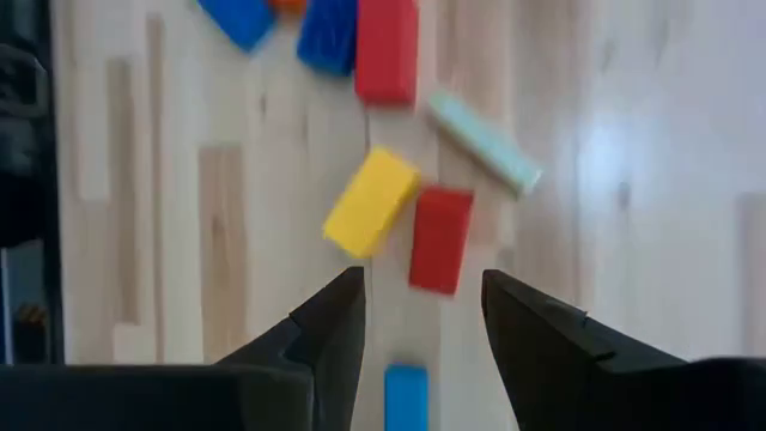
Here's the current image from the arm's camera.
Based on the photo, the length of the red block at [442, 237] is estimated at 6.3 cm.
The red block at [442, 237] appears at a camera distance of 22.3 cm.
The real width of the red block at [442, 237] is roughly 3.0 cm.
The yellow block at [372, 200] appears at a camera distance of 21.8 cm.
